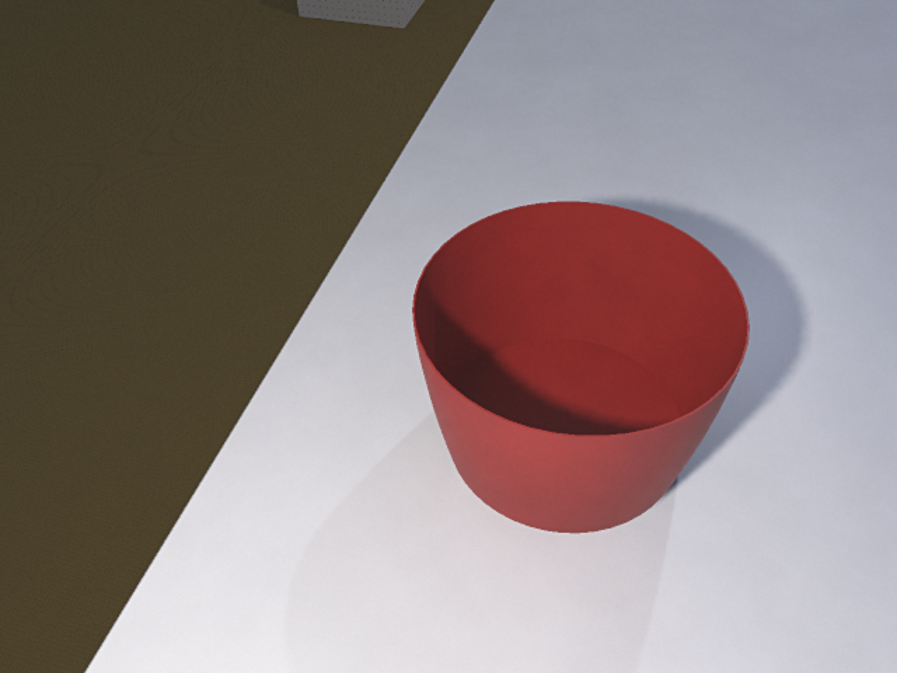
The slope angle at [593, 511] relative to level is 81°.
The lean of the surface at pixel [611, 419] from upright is 90°.
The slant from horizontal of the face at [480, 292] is 82°.
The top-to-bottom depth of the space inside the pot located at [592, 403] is 11.1 centimeters.
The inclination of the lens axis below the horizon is 47°.
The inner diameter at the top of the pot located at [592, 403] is 18.2 centimeters.
